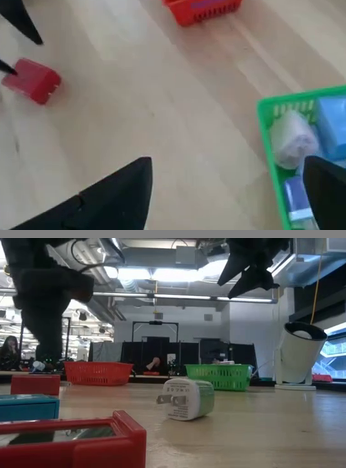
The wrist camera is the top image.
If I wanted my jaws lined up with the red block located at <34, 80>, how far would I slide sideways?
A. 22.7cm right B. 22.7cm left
B. 22.7cm left

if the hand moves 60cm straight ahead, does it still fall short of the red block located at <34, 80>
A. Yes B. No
B. No

